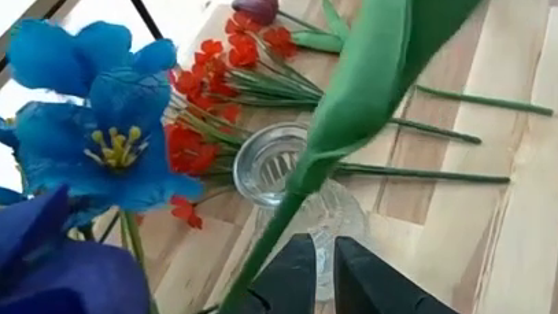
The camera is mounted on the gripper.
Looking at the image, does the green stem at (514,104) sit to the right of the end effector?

yes

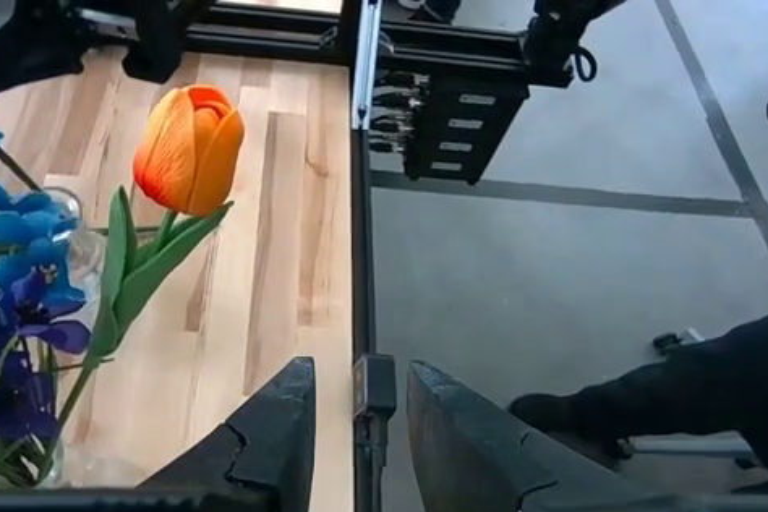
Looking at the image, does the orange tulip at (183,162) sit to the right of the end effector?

no

